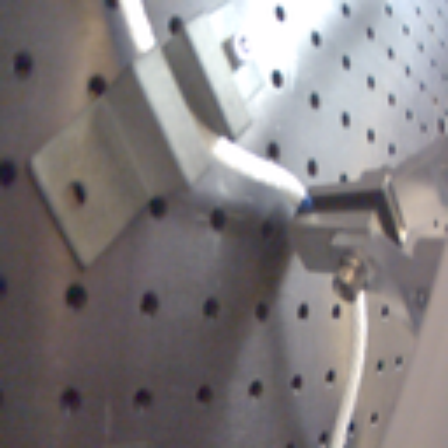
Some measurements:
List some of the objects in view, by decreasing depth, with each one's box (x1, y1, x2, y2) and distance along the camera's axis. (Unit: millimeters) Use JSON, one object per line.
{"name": "white cable", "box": [214, 136, 308, 206], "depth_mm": 130}
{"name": "white cable", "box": [119, 0, 154, 52], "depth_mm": 117}
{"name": "gray metal bracket", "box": [32, 49, 210, 266], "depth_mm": 102}

